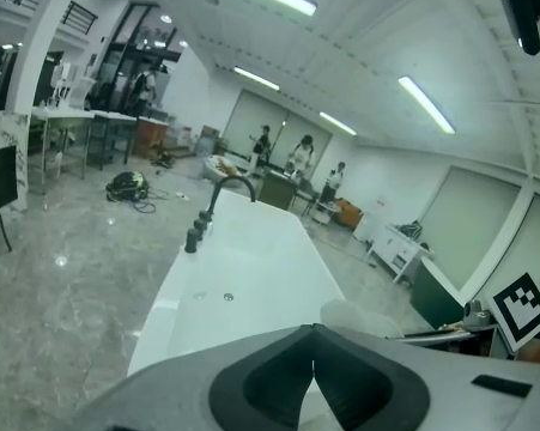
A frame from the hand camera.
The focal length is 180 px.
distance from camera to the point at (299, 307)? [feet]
~3.2 ft.
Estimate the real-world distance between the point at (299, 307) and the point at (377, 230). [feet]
~13.2 ft.
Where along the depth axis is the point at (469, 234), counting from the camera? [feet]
~6.3 ft.
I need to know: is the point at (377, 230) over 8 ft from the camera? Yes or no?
Yes.
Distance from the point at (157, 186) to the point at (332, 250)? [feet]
~9.5 ft.
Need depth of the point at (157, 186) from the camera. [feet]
~8.3 ft.
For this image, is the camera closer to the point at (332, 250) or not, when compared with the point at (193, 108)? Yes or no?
Yes.
